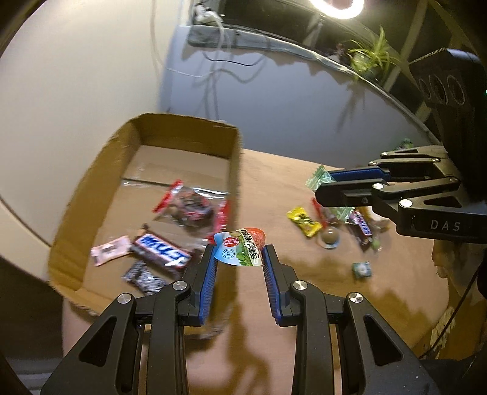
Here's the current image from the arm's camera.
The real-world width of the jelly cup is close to 3.0 cm.
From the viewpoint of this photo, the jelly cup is 11.3 cm away.
